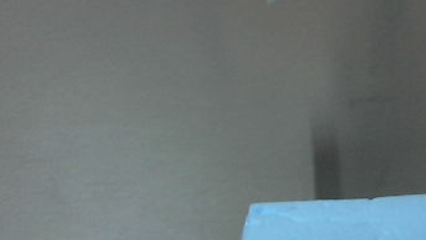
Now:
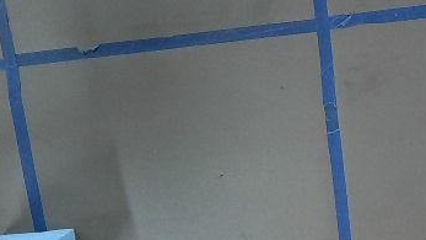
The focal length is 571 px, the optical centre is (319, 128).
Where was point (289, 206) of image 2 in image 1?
out of view
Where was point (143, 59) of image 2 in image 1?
out of view
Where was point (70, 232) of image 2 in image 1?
out of view
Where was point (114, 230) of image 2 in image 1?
out of view
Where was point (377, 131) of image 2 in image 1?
out of view
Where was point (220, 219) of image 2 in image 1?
out of view
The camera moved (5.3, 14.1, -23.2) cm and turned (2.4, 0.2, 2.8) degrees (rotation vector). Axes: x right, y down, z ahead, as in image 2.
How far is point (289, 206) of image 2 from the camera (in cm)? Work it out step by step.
Same point in image 1: out of view, so can't triangulate
Estimated depth ≈ 46.4 cm
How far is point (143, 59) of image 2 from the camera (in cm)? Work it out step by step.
Same point in image 1: out of view, so can't triangulate
Estimated depth ≈ 44.6 cm
